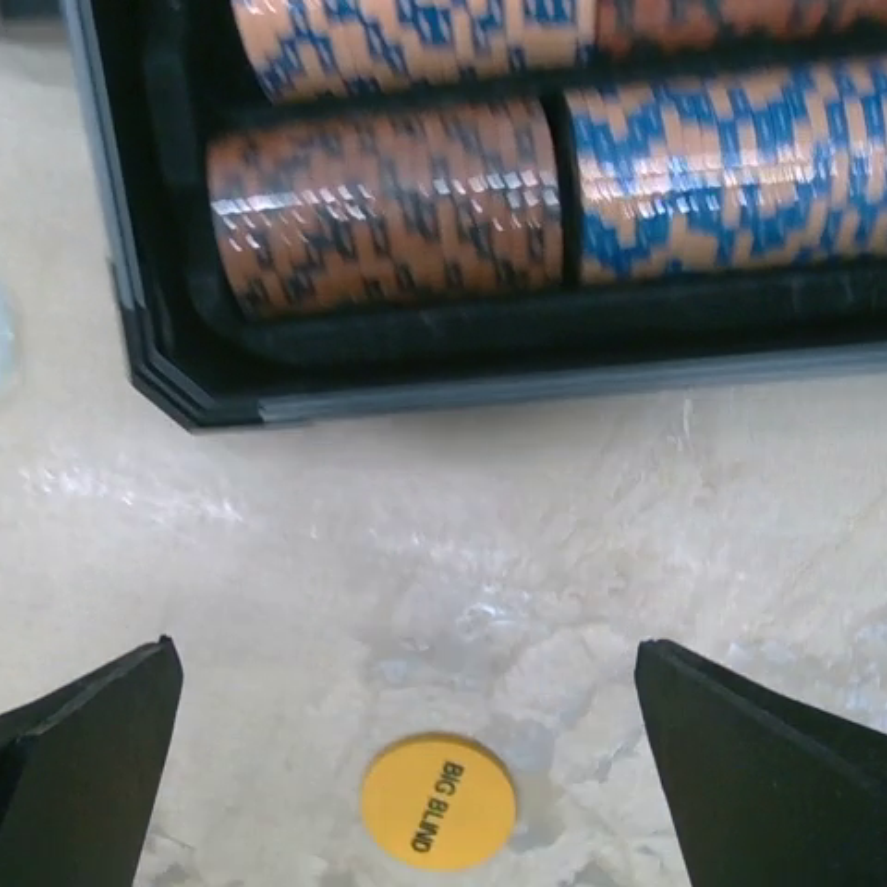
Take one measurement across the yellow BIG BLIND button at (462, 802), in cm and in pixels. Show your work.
Actual size ≈ 4.7 cm
Edges: (363, 802), (516, 802)
Size in pixels = 516 − 363 = 153 px
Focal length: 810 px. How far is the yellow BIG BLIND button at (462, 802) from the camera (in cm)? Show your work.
Depth = focal length × actual size ÷ size in pixels = 810 × 4.7 ÷ 153 = 24.9 cm
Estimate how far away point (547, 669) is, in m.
0.234
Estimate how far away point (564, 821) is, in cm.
24.7
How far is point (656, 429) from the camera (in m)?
0.213
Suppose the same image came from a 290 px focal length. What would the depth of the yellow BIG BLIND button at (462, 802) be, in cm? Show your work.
Depth = focal length × actual size ÷ size in pixels = 290 × 4.7 ÷ 153 = 8.9 cm
